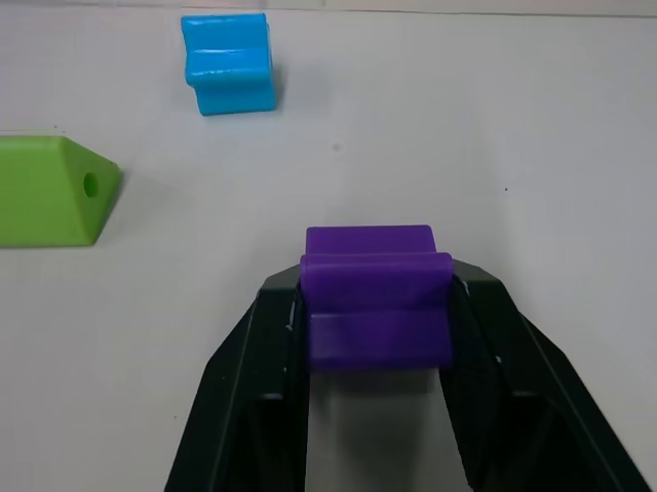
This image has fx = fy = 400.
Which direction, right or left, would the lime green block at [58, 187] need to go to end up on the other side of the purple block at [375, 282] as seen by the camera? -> right
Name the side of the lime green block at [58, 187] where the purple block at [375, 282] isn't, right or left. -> left
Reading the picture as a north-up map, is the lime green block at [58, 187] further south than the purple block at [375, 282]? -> no
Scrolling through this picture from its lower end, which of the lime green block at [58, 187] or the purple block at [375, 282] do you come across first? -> the purple block
